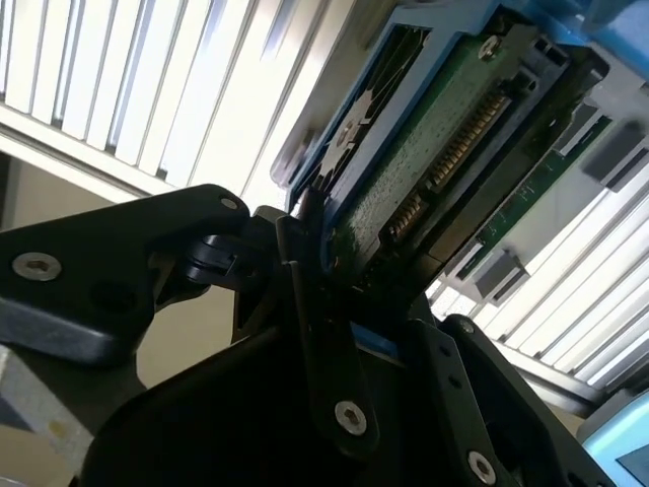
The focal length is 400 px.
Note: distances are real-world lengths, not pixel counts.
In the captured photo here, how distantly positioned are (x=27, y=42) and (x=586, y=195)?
399 millimetres

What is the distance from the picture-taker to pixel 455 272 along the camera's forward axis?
11.72 inches

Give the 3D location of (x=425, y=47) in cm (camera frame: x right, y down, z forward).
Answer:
(3.1, -5.9, 12.0)

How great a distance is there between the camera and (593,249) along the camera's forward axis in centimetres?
30.5

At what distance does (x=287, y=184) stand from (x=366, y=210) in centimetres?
18.9

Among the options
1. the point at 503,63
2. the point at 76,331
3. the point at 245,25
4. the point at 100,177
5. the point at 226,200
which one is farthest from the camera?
the point at 100,177

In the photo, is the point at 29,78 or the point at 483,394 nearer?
the point at 483,394

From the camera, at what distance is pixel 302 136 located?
28.0cm

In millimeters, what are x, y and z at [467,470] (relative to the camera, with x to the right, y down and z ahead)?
(24, 38, 66)

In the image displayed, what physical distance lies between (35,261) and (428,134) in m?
0.088

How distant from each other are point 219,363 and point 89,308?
24 mm

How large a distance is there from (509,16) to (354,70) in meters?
0.179

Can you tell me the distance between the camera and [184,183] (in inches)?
12.25

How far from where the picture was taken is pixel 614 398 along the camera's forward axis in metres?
0.353

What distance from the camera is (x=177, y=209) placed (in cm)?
9.9

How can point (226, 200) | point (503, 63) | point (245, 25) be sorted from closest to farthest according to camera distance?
point (503, 63), point (226, 200), point (245, 25)

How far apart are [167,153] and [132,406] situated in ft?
0.890

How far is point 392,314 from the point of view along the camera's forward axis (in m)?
0.110

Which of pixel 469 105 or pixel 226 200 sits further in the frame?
pixel 226 200

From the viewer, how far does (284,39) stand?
0.839 feet

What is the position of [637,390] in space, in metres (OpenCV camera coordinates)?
(0.275, 0.130, 0.348)

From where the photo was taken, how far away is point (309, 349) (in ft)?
0.249

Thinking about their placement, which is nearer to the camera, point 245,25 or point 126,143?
point 245,25
